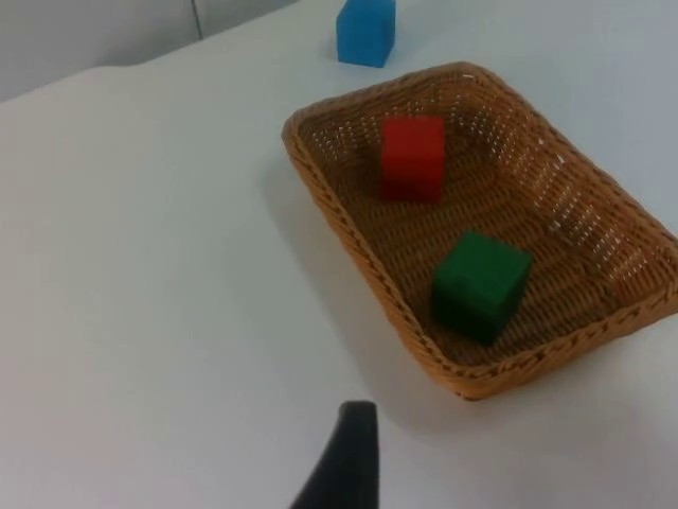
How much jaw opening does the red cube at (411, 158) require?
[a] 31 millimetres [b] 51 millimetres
b

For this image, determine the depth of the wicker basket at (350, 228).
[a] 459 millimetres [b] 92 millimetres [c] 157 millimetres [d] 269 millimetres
a

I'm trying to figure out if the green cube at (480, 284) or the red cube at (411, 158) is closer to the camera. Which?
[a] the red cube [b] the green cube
b

